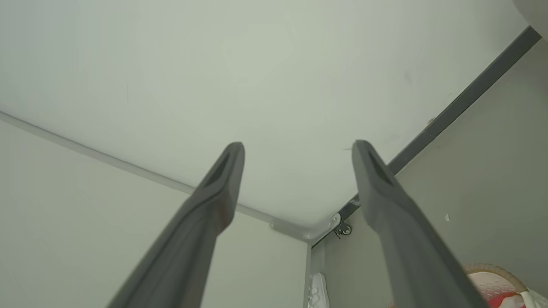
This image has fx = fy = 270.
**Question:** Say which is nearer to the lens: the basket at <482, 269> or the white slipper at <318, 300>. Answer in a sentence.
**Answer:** When the basket at <482, 269> and the white slipper at <318, 300> are compared by distance to the camera, the closer is the basket.

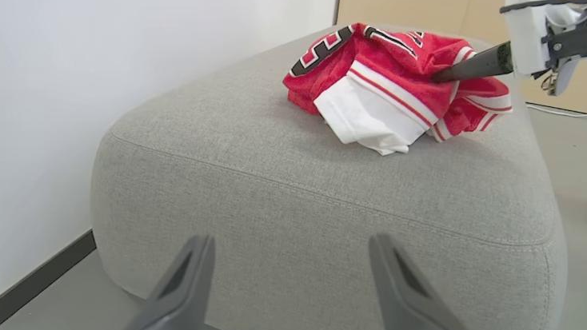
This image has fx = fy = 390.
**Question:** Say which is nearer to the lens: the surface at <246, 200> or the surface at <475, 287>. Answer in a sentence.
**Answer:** When the surface at <246, 200> and the surface at <475, 287> are compared by distance to the camera, the closer is the surface at <475, 287>.

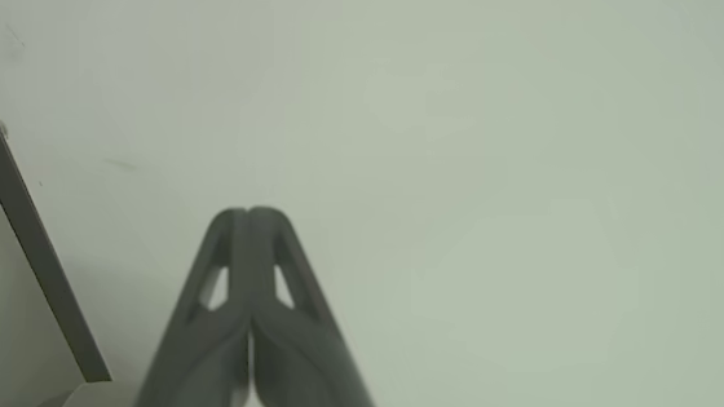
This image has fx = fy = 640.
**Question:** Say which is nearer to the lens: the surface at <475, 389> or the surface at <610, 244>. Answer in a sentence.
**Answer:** When the surface at <475, 389> and the surface at <610, 244> are compared by distance to the camera, the closer is the surface at <610, 244>.

